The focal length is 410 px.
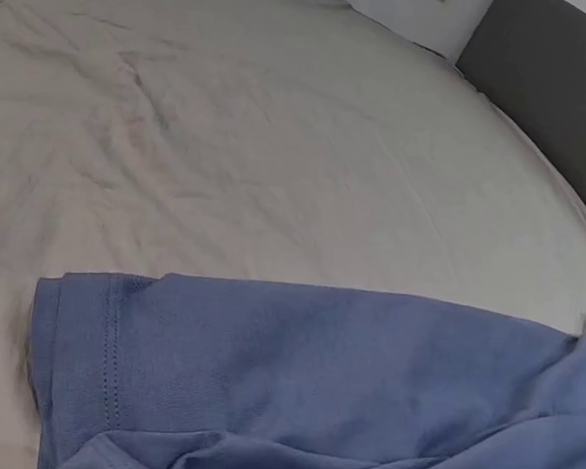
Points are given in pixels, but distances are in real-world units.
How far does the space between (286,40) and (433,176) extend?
0.862 feet

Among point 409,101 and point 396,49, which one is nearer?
point 409,101

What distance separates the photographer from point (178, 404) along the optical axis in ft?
0.442

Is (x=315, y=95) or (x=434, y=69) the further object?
(x=434, y=69)

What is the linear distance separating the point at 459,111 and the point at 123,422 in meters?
0.835

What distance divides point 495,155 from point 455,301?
1.701 ft

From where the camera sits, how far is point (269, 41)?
48.0 cm

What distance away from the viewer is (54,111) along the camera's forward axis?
0.672ft

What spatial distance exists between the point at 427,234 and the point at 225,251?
0.571 ft

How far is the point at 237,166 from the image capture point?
0.791ft

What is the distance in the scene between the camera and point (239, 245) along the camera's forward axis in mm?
196

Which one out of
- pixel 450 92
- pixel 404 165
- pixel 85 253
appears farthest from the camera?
pixel 450 92

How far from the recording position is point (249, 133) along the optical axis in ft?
0.906

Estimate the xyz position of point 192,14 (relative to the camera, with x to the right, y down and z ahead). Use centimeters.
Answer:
(-9.6, -26.5, 45.1)

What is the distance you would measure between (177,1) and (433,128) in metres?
0.357

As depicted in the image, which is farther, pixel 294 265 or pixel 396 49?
pixel 396 49

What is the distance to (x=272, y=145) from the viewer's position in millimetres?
279

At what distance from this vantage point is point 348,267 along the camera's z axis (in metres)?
0.224

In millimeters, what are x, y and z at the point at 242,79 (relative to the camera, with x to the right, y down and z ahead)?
(-35, -133, 345)

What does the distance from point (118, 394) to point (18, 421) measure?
3.6 centimetres

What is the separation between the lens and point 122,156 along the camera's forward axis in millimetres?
201

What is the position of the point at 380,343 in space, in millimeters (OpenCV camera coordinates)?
(47, 53, 210)

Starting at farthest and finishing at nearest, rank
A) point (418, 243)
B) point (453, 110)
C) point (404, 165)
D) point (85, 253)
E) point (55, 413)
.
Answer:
point (453, 110)
point (404, 165)
point (418, 243)
point (85, 253)
point (55, 413)
